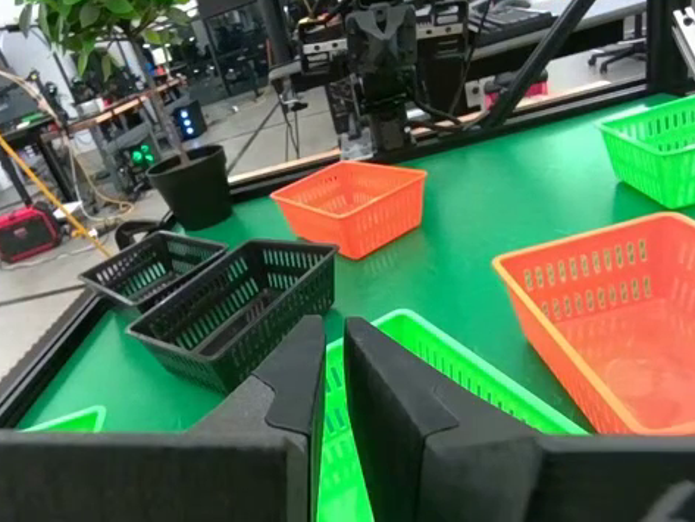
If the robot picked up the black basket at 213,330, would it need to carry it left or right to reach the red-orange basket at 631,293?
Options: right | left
right
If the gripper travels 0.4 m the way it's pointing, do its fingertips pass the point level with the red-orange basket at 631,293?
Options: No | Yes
Yes
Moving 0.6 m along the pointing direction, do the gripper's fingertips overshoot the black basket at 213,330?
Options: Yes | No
Yes
